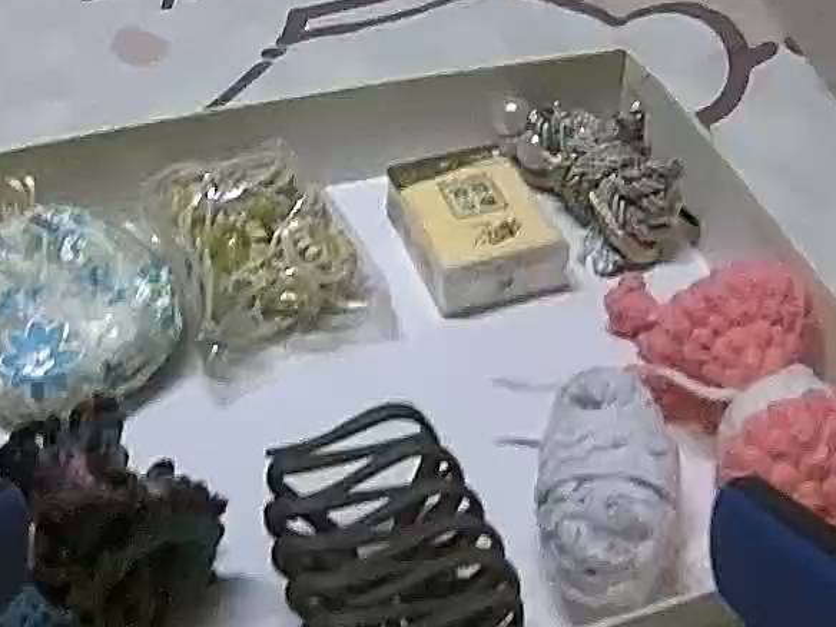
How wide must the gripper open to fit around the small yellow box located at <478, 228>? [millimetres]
roughly 57 millimetres
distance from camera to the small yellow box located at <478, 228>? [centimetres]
Maybe 42.5 centimetres.
